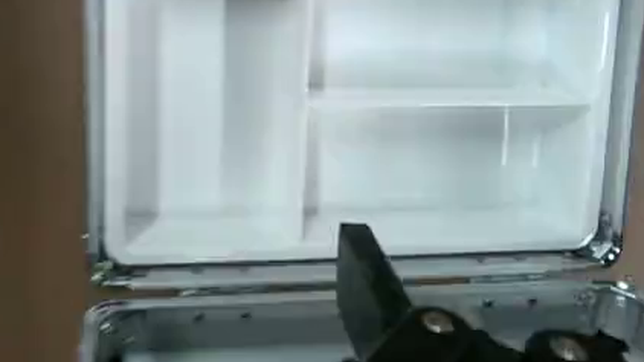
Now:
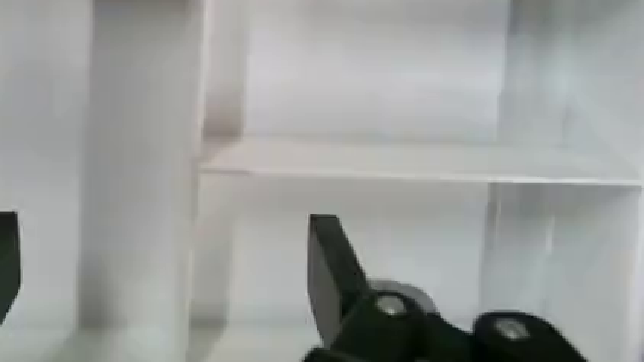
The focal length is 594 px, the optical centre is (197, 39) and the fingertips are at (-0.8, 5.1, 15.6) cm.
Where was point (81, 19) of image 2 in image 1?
[222, 14]
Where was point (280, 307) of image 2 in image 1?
[351, 200]
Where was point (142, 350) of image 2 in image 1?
[264, 228]
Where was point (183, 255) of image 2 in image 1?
[292, 167]
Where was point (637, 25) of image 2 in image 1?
out of view
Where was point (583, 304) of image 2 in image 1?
[557, 187]
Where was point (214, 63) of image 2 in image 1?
[313, 41]
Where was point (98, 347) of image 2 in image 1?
[235, 226]
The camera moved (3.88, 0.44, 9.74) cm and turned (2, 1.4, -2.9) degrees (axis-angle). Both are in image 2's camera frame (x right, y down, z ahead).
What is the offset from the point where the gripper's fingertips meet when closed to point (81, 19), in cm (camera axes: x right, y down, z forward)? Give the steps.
Match in image 1: (222, 14)
Lens distortion: small
Without the rotation = (222, 14) rotated by (-2, -1.4, 2.9) degrees = (208, 36)
Shift in x = 208 - 81 = 127 px
Pixels from centre = 208 - 197 = 11 px
Depth = (focal length * move right - pixels from centre * move ahead) / shift = (594 * 3.88 - 11 * 9.74) / 127 = (2304.72 - 107.14) / 127 = 2197.58 / 127 = 17.3 cm
Right of the camera = (x - centre x) * depth / focal length = (81 - 197) * 17.3 / 594 = -3.4 cm
Down from the camera = (y - centre y) * depth / focal length = (19 - 39) * 17.3 / 594 = -0.6 cm
Offset = (right, down, depth) - fingertips = (-3.4, -0.6, 17.3) - (-0.8, 5.1, 15.6) = (-2.6, -5.7, 1.7) cm
If I closed now, would that point be between the fingertips? no
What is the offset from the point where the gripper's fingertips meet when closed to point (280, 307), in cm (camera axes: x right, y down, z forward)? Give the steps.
Match in image 1: (351, 200)
Lens distortion: small
Without the rotation = (351, 200) rotated by (-2, -1.4, 2.9) degrees = (328, 229)
Shift in y = 229 - 307 = -78 px
Pixels from centre = 229 - 39 = 190 px
Depth = (focal length * move down - pixels from centre * move ahead) / shift = (594 * 0.44 - 190 * 9.74) / (-78) = (261.36 - 1850.6) / (-78) = -1589.24 / (-78) = 20.4 cm
Right of the camera = (x - centre x) * depth / focal length = (280 - 197) * 20.4 / 594 = 2.9 cm
Down from the camera = (y - centre y) * depth / focal length = (307 - 39) * 20.4 / 594 = 9.2 cm
Offset = (right, down, depth) - fingertips = (2.9, 9.2, 20.4) - (-0.8, 5.1, 15.6) = (3.7, 4.1, 4.8) cm
If I closed now, would that point be between the fingertips? no
